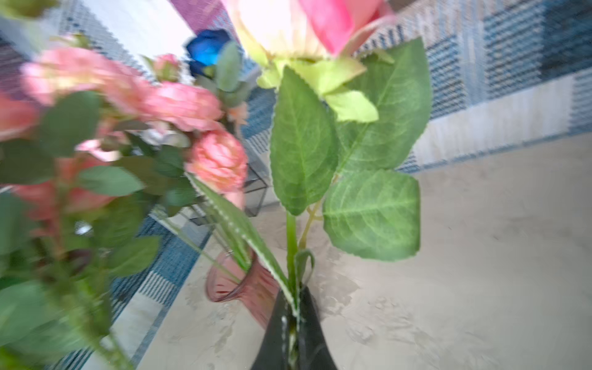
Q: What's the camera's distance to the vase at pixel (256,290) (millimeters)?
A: 323
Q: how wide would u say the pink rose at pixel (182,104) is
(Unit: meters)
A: 0.042
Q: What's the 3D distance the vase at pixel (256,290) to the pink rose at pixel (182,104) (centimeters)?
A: 26.3
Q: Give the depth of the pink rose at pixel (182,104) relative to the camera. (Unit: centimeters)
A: 19.7
